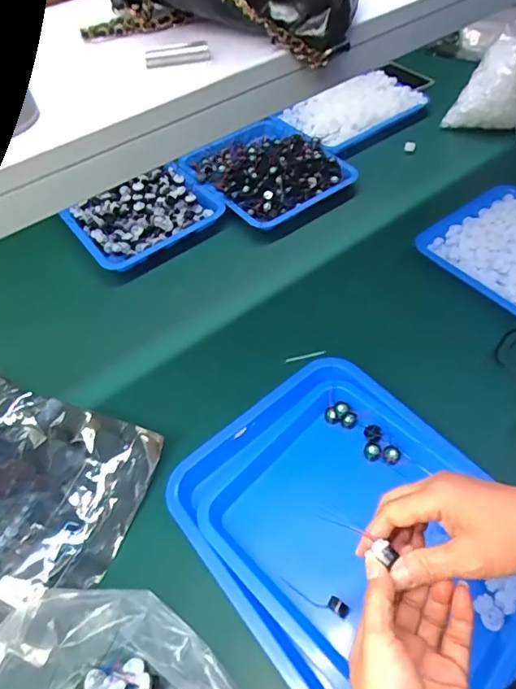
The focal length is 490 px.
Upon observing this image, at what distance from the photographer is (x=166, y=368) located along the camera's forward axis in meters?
0.732

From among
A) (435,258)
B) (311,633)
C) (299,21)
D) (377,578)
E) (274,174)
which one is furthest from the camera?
(274,174)

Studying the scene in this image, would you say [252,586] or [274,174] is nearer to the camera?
[252,586]

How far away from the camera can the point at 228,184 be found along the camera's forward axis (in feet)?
2.963

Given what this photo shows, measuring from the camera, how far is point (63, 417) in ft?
2.184

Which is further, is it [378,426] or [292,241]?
[292,241]

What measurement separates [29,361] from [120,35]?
1.950 feet

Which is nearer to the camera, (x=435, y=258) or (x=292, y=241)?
(x=435, y=258)

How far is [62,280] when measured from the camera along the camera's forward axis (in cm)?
84.9

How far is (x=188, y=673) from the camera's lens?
1.577 feet

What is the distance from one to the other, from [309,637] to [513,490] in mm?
266

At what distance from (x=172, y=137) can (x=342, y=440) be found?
0.420 metres

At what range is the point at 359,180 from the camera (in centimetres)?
91.5

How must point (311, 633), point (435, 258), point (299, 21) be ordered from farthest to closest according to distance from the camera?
1. point (435, 258)
2. point (311, 633)
3. point (299, 21)

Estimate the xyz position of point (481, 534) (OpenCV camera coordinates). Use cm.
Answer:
(14.9, 12.6, 32.8)

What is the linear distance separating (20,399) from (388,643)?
0.578m

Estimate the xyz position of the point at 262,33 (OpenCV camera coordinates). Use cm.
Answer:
(0.4, -25.3, 37.7)

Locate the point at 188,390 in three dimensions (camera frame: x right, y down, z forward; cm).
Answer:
(-10.3, 6.7, 73.4)

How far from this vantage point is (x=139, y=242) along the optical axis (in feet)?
2.875

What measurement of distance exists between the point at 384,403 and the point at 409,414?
0.032 meters

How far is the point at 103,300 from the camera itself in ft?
2.850

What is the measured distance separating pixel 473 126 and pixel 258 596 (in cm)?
92.0

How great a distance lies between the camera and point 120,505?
61.1 cm
